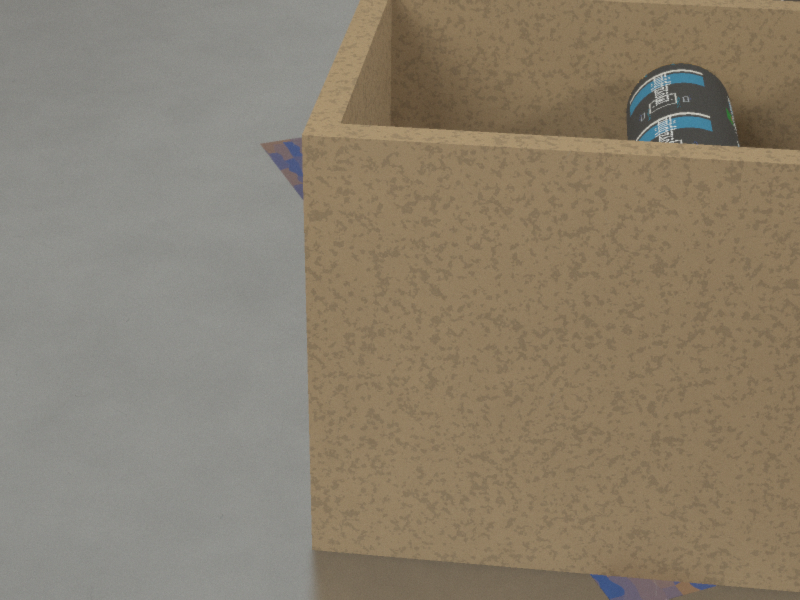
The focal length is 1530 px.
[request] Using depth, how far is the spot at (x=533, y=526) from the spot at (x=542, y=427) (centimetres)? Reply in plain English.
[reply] I'd say 5.7 centimetres.
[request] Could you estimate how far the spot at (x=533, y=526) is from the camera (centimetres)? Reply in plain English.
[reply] It's 72.0 centimetres away.
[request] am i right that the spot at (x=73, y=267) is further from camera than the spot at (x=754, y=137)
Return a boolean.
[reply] true
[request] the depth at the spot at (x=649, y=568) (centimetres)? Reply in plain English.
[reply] The camera is 72.4 centimetres from the spot at (x=649, y=568).
